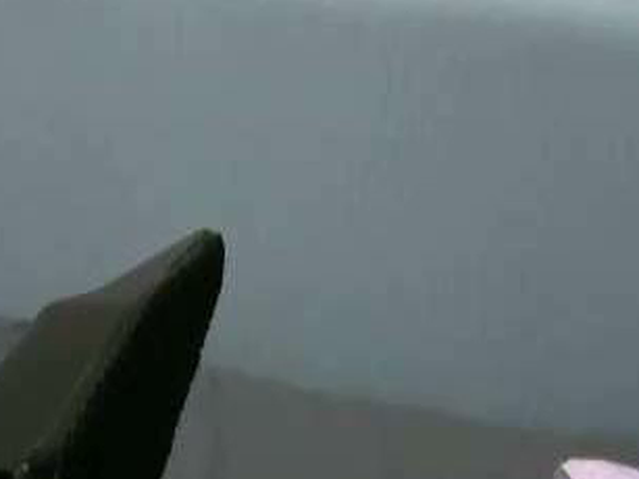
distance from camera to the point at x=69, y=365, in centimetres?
9.4cm
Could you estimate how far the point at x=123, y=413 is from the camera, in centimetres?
9.5cm
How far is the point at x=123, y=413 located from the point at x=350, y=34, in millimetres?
388mm
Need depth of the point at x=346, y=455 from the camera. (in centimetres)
48.3cm
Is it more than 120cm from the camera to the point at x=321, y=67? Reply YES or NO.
NO
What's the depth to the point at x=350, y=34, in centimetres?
46.1cm
